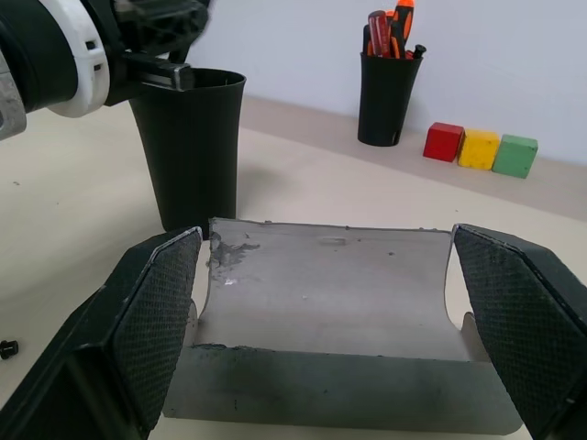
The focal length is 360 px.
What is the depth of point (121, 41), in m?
0.17
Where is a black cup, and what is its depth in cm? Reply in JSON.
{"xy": [188, 128], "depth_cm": 21.5}
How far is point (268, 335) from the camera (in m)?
0.19
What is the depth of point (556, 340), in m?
0.06
